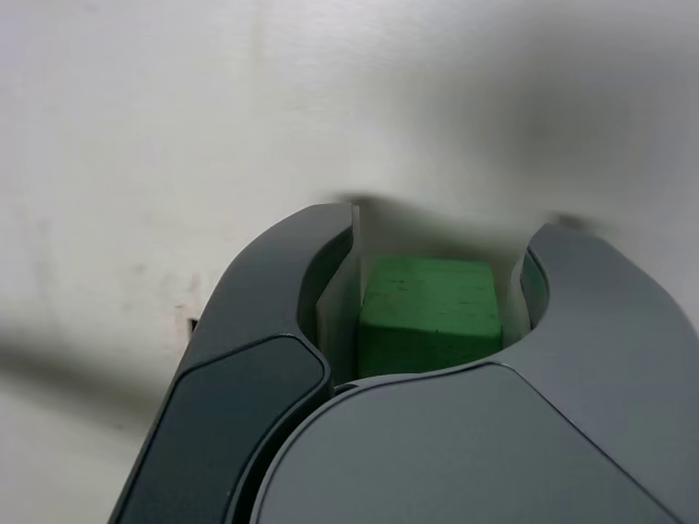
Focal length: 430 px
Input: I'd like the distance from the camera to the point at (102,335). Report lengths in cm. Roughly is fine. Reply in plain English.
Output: In this image, the depth of the point at (102,335) is roughly 22 centimetres.
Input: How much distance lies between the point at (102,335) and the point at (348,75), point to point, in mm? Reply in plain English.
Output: From the point at (102,335) to the point at (348,75) it is 185 millimetres.
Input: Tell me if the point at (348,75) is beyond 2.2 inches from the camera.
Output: yes
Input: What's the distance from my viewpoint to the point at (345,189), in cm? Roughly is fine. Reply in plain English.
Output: In camera coordinates, the point at (345,189) has a depth of 14 centimetres.
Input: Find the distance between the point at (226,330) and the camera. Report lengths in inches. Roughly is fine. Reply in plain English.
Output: The distance from the camera to the point at (226,330) is 3 inches.
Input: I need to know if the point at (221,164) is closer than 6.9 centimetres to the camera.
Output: no
